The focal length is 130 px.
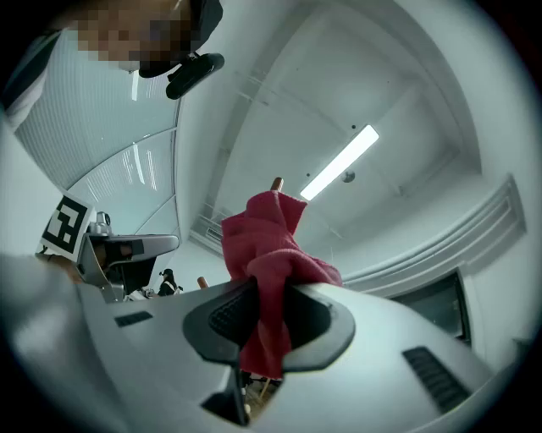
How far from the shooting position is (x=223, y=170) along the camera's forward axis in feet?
7.73

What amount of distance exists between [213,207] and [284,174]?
82.11 inches

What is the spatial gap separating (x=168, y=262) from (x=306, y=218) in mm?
3559

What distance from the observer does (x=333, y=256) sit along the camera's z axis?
7.755 feet

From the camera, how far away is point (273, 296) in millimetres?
89

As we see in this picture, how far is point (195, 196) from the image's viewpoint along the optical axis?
7.989ft

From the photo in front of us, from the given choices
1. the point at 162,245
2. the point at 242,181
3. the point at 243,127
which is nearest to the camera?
the point at 162,245

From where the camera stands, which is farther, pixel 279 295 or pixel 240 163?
pixel 240 163

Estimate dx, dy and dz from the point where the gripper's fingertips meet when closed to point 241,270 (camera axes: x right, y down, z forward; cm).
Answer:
(-2.1, -0.3, 0.6)

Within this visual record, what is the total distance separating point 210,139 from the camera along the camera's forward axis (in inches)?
70.20

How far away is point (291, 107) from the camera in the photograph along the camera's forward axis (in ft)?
4.50

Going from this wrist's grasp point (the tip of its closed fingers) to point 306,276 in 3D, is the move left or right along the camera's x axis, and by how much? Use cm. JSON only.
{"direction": "right", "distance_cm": 3.4}

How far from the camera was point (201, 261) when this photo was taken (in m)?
3.07

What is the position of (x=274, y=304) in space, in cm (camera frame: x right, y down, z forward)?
(0.2, 6.9, 8.9)

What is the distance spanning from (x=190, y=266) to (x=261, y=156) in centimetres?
309.8

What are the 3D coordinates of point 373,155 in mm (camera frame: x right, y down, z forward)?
(1412, -853, 1400)

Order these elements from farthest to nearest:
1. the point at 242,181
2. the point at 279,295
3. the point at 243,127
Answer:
1. the point at 242,181
2. the point at 243,127
3. the point at 279,295

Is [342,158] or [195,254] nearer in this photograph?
[342,158]

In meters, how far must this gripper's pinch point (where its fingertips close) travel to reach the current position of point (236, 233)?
0.05

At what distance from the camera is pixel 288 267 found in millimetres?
94

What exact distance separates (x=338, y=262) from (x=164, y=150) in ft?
10.57

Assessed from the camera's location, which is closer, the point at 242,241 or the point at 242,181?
the point at 242,241

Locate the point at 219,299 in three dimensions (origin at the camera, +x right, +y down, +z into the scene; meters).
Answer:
(-0.029, 0.047, 0.062)

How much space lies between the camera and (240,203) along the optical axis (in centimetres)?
282.2

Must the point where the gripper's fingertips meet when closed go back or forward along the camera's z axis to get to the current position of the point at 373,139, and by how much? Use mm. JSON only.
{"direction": "forward", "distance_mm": 827}

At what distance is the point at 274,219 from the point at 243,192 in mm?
2591

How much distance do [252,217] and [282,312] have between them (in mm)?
87
